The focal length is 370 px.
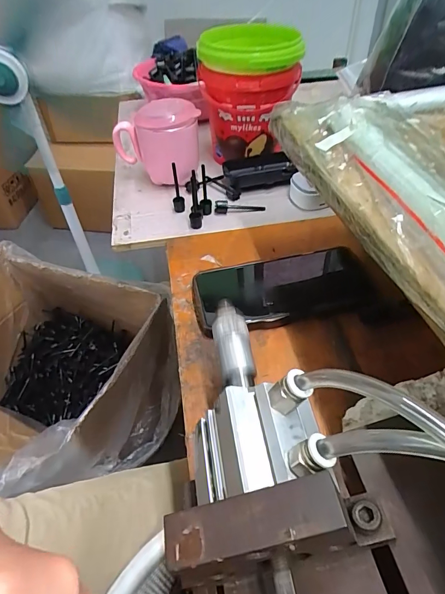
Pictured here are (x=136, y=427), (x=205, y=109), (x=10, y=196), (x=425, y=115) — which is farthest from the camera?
(x=10, y=196)

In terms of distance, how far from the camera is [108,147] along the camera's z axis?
1550mm

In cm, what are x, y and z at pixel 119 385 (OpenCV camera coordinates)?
(-17.0, 14.6, 60.8)

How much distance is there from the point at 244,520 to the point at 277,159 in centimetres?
47.4

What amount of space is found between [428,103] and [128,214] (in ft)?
1.108

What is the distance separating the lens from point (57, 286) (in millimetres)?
893

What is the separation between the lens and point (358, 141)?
0.802ft

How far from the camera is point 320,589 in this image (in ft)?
0.572

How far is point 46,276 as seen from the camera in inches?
34.21

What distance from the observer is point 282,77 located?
1.494 ft

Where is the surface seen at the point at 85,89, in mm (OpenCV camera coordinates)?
(-578, -874, 1556)

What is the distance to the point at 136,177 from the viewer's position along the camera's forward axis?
0.532 m

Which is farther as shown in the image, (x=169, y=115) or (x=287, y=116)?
(x=169, y=115)

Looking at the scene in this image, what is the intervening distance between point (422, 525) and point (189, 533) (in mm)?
116

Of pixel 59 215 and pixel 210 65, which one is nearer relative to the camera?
pixel 210 65

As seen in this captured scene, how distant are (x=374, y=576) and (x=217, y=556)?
8.7 centimetres

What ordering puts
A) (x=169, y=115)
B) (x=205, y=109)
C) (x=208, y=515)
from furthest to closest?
(x=205, y=109), (x=169, y=115), (x=208, y=515)

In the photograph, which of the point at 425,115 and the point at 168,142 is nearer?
the point at 425,115

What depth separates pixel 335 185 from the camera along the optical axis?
23.4 cm

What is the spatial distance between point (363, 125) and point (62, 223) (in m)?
1.697

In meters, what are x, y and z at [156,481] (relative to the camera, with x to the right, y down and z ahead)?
(-0.077, 0.213, 0.427)

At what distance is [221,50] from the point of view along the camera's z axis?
0.450 metres

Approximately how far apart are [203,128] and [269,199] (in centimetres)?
23.4
